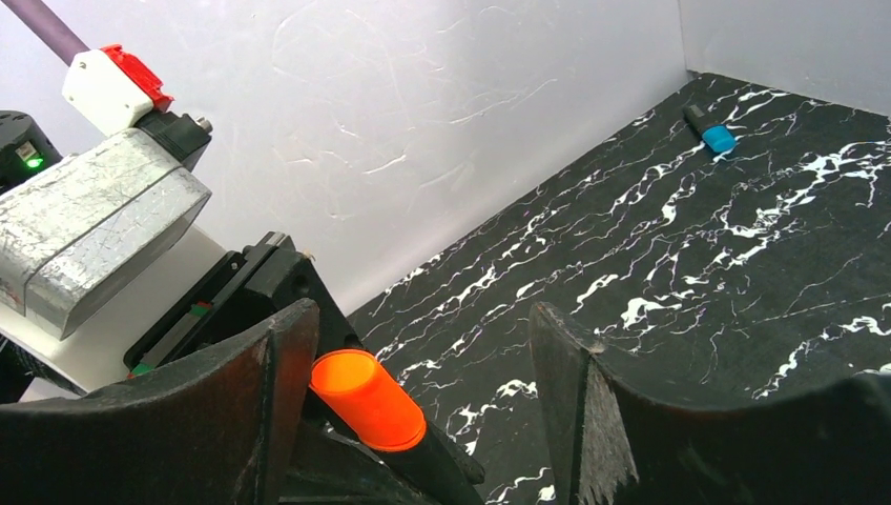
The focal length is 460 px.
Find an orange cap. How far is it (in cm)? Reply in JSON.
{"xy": [354, 384], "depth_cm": 13.9}
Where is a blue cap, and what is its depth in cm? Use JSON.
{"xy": [719, 139], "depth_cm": 54.4}
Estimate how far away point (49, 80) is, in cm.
42.3
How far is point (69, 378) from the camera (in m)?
0.119
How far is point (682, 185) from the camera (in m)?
0.540
